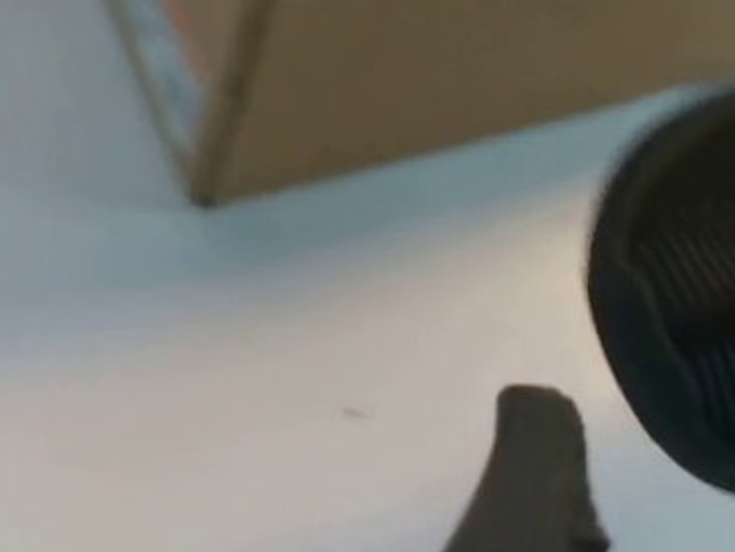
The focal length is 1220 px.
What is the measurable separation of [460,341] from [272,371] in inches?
2.63

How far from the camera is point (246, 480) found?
37.9 centimetres

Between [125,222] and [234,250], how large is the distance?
0.121ft

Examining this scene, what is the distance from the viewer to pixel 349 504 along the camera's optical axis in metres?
0.383

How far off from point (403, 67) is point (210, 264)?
3.72 inches

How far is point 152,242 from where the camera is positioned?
1.340 feet

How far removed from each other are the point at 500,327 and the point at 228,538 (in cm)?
12.0

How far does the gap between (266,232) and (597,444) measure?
0.134 m

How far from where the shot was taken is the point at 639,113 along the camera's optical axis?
1.597 ft

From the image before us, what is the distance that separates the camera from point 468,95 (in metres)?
0.413

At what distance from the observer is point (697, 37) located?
1.475ft

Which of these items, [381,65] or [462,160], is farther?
[462,160]

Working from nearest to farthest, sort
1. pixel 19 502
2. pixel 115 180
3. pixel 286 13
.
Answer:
pixel 286 13, pixel 19 502, pixel 115 180

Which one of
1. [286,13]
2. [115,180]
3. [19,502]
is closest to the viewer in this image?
[286,13]

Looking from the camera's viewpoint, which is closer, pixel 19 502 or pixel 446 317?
pixel 19 502

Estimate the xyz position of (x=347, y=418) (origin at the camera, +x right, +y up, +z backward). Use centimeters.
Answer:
(-0.6, -4.6, -39.6)

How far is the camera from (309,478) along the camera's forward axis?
1.260 feet

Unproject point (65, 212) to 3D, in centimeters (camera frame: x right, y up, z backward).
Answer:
(-9.9, 2.1, -40.6)

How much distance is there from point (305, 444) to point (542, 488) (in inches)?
11.98

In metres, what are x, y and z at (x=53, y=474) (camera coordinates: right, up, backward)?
(-0.092, -0.058, -0.366)

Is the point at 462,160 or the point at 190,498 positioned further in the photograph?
the point at 462,160

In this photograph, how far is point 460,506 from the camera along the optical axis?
1.286 ft

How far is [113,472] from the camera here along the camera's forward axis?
1.216 feet
